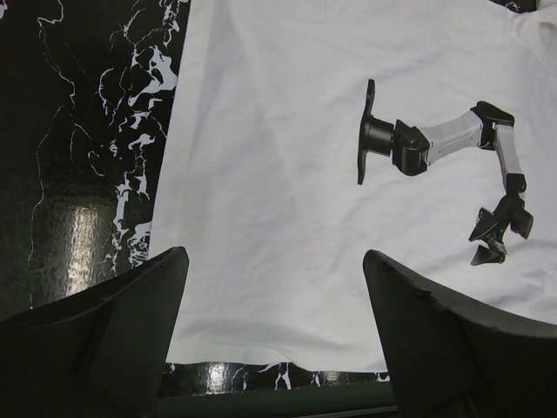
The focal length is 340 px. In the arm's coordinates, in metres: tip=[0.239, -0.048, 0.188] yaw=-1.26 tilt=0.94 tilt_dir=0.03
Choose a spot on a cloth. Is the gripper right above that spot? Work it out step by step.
Cloth: pixel (265, 205)
Where the gripper would land: (208, 236)
Error right in the picture ≈ 0.055 m
Error up in the picture ≈ 0.031 m
Picture right, in the arm's axes = (cos(yaw), sin(yaw)) = (cos(-1.26), sin(-1.26)) = (0.306, -0.952)
Picture up, in the arm's axes = (-sin(yaw), cos(yaw)) = (0.952, 0.306)
Move = error right × picture right + error up × picture up = 0.055 × (0.306, -0.952) + 0.031 × (0.952, 0.306) = (0.046, -0.043) m
Target = tip + move = (0.239, -0.048) + (0.046, -0.043) = (0.285, -0.091) m
Distance to move = √(0.046² + (-0.043)²) = 0.063 m
Lined up (within 0.02 m)? 0.063 ≥ 0.02, so no
